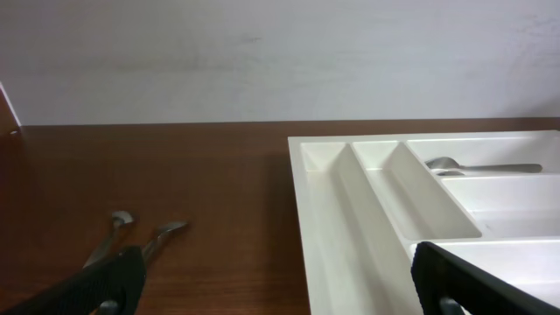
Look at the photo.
### How much approach distance remains between the fingertips and the slim metal utensil at x=166, y=230? (in metres) Just the number.
0.194

### Give the along-axis distance from the fingertip plane to the tray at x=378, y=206. (in metres) Just the number.
0.184

### Sideways, where's the slim metal utensil at x=166, y=230 compared to the fingertips? (in metres) Just the number. Positive means right.
-0.136

### Is the tray to the gripper's left or to its right?
right

